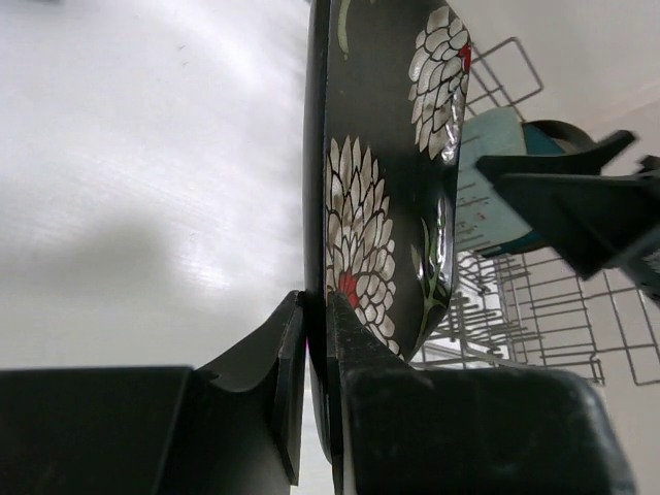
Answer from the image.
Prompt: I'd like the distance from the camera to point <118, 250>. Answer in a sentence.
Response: The depth of point <118, 250> is 28.1 centimeters.

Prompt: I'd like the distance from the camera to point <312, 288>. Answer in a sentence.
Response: The depth of point <312, 288> is 13.5 centimeters.

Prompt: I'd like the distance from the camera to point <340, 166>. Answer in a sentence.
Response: The depth of point <340, 166> is 14.4 centimeters.

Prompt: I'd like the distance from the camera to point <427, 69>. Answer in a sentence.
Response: The depth of point <427, 69> is 17.4 centimeters.

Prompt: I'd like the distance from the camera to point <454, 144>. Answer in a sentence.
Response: The depth of point <454, 144> is 20.9 centimeters.

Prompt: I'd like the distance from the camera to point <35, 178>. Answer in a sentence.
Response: The depth of point <35, 178> is 25.4 centimeters.

